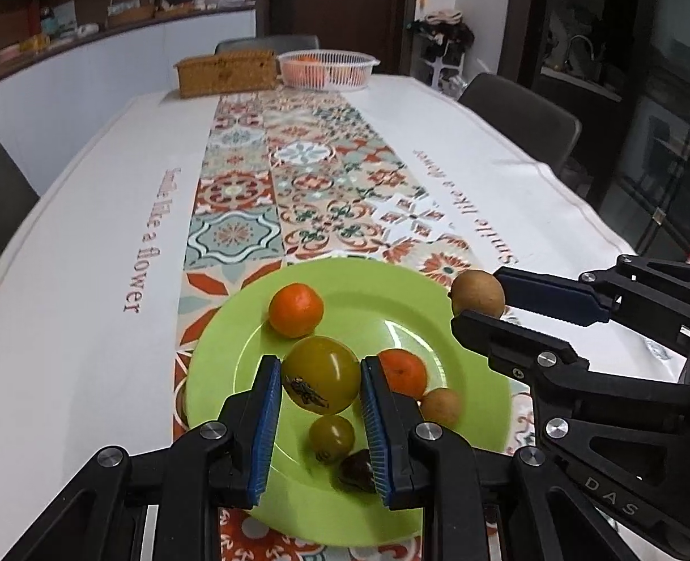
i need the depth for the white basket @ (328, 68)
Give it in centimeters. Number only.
74.1

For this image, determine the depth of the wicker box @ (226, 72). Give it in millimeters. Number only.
727

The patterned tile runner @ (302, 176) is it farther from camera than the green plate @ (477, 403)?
yep

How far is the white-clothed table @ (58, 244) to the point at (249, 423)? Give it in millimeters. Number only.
417

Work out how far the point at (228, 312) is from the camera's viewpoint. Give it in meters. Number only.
0.251

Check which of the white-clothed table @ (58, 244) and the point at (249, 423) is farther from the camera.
white-clothed table @ (58, 244)

